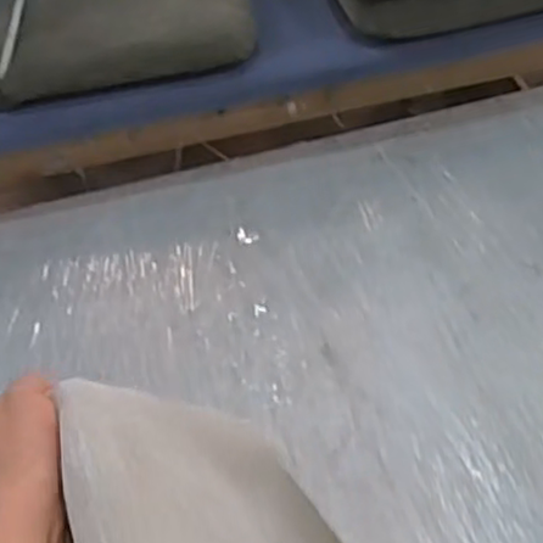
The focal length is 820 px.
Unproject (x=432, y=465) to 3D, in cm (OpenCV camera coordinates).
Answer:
(17.8, 21.4, 90.6)

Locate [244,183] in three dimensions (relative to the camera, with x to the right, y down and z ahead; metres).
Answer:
(-0.042, -0.136, 1.256)

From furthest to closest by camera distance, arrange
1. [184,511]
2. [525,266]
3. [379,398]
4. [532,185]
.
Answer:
[532,185], [525,266], [379,398], [184,511]

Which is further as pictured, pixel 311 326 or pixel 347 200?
pixel 347 200

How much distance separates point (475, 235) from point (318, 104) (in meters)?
0.35

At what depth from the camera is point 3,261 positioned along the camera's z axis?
1.24 m

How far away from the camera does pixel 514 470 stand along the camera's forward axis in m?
0.89

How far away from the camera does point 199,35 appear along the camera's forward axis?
1.22 meters

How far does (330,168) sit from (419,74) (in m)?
0.23

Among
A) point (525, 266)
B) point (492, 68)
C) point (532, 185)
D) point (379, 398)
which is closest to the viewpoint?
point (379, 398)

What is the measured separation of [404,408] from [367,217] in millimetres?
322

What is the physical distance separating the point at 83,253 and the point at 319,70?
0.45 meters

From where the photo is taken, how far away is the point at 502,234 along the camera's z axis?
1.13 m

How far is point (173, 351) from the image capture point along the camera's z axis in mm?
1074

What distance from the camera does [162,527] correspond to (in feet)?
1.46

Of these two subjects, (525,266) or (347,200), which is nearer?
(525,266)

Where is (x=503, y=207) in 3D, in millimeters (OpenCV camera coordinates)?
(336, -92, 1160)

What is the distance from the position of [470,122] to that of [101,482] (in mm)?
987

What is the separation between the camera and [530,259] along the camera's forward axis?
108.0 cm

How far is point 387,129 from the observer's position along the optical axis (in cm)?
131.2

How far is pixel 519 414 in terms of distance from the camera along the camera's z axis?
3.043 ft

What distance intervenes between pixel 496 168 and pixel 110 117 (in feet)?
1.97

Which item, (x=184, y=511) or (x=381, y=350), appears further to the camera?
(x=381, y=350)
